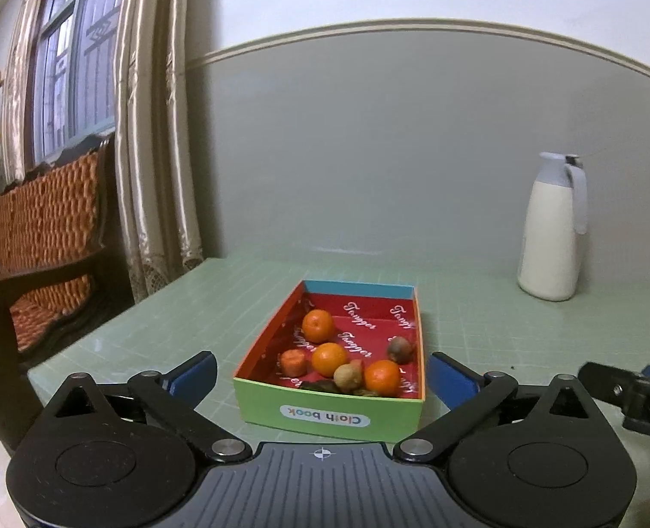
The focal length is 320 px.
When the green gridded worktop near 186,320 and the open cardboard box near 329,419 are compared by distance to the camera, the closer is the open cardboard box.
When the surface at 460,434 and the surface at 276,227 are compared by distance to the camera, the closer is the surface at 460,434.
When the surface at 563,163 and the surface at 449,369 are compared by distance to the camera, the closer is the surface at 449,369.
When the surface at 367,423 and the surface at 131,77 are compared by distance to the camera, the closer is the surface at 367,423.
From where the picture was taken, the surface at 132,236 is about 27.7 inches away.
In the real scene, the green gridded worktop near 186,320 and the open cardboard box near 329,419 are separated by 12.6 inches, point to point.
